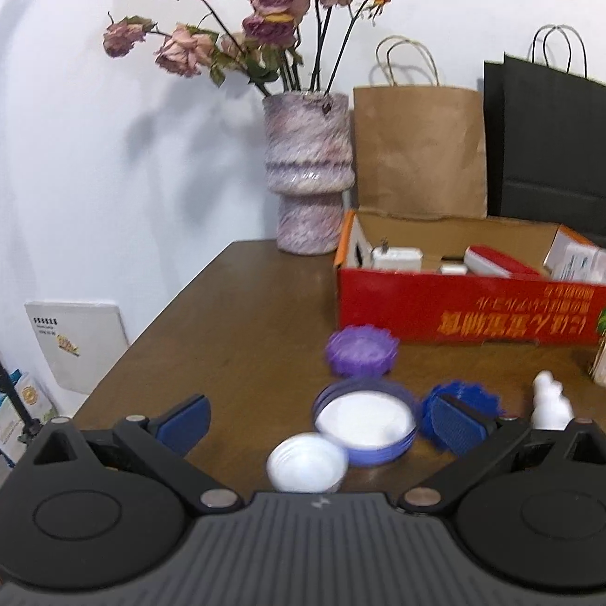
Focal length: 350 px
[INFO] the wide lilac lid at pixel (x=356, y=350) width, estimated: 5.4 cm
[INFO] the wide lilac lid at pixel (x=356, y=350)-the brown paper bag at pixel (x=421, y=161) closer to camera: the wide lilac lid
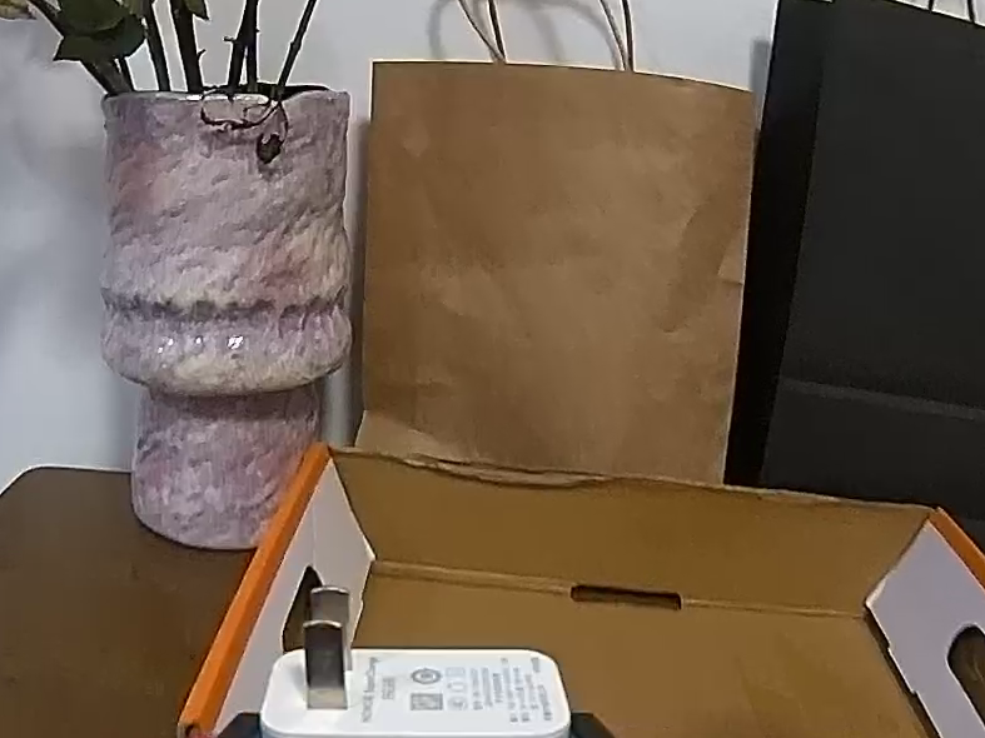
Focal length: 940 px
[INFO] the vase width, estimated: 12.4 cm
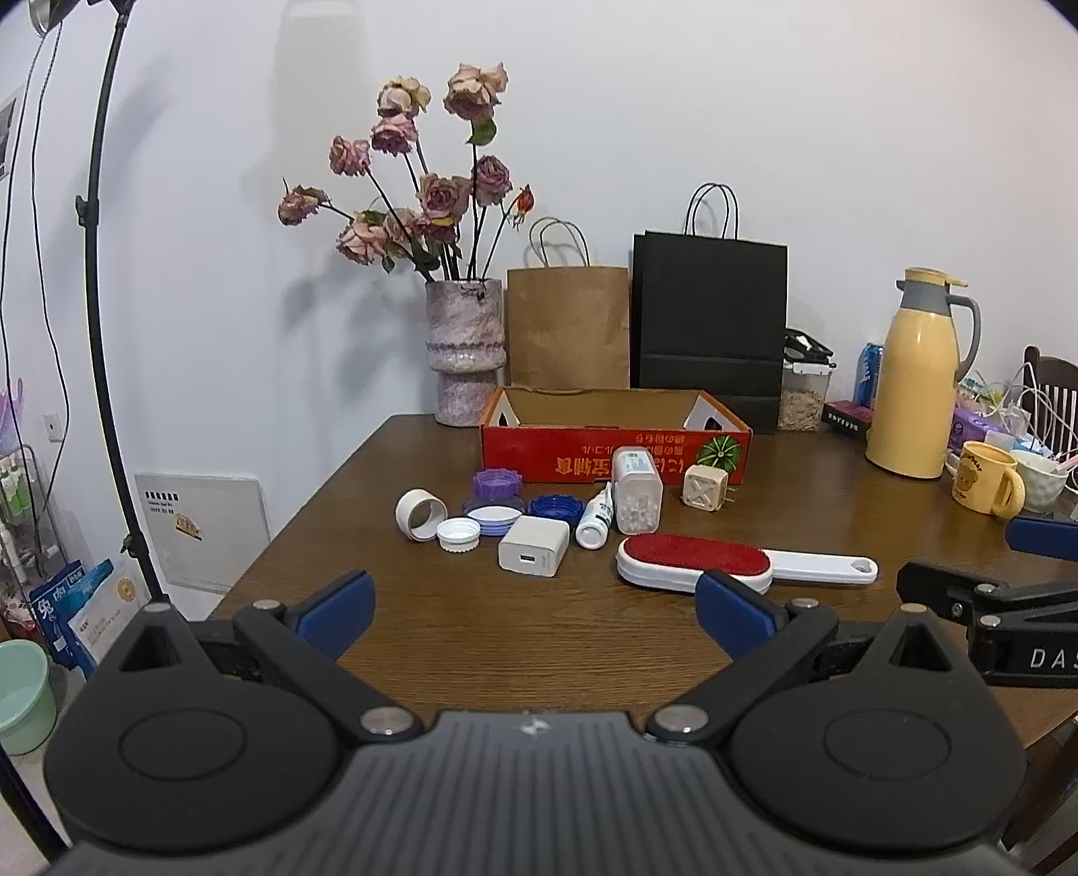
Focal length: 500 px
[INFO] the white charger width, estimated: 5.4 cm
